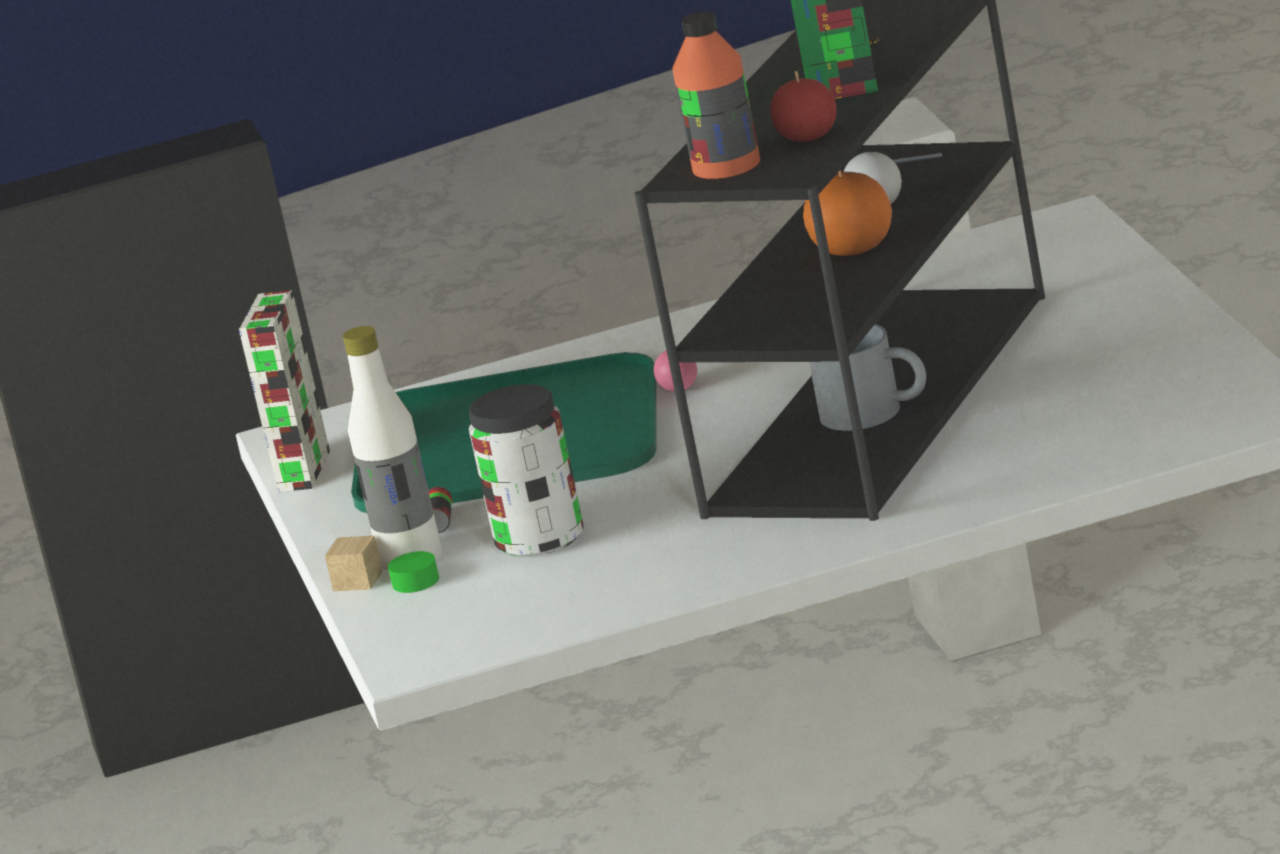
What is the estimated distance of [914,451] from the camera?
4.436 metres

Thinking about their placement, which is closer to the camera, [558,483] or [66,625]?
[558,483]

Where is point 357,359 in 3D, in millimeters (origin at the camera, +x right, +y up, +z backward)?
(-258, 62, -4366)

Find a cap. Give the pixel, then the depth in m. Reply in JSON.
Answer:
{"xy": [413, 572], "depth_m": 4.380}

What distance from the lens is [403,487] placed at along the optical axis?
173.32 inches

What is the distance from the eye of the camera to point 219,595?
6144 mm

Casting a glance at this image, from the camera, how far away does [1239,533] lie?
6.223 m

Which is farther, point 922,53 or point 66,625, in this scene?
point 66,625

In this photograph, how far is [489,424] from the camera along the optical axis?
4359 millimetres

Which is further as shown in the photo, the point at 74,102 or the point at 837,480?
the point at 74,102

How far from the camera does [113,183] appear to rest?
5916 mm

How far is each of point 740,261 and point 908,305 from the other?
8.747 ft

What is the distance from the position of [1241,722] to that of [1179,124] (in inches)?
79.81

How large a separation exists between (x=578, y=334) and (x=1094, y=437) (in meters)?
2.905

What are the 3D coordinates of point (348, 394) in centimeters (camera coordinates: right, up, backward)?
(-44.1, 4.9, -722.6)

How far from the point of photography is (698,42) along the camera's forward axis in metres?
4.247

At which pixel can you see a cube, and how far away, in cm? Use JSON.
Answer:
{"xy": [353, 563], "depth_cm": 440.4}

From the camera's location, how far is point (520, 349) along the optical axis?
7.260m

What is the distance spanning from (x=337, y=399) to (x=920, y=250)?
285.2cm
